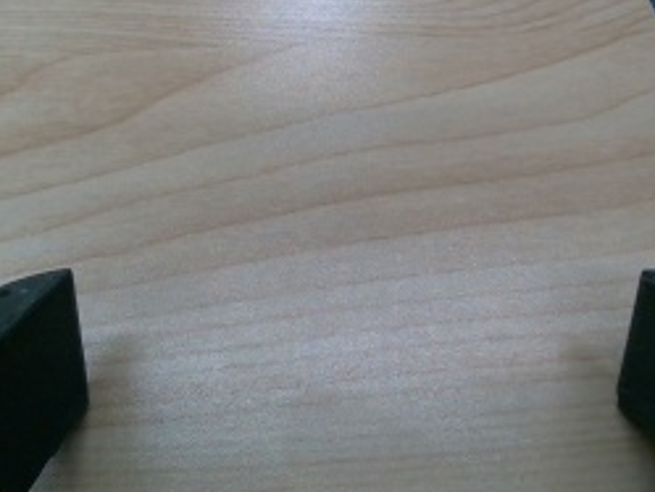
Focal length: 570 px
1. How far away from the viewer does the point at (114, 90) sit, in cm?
The point at (114, 90) is at a depth of 12.7 cm.
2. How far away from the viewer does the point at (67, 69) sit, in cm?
The point at (67, 69) is at a depth of 13.0 cm.
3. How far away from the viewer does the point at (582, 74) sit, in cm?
The point at (582, 74) is at a depth of 13.5 cm.
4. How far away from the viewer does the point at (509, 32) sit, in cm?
The point at (509, 32) is at a depth of 14.1 cm.
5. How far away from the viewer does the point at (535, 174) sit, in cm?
The point at (535, 174) is at a depth of 12.1 cm.
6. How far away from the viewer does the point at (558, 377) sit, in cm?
The point at (558, 377) is at a depth of 10.1 cm.
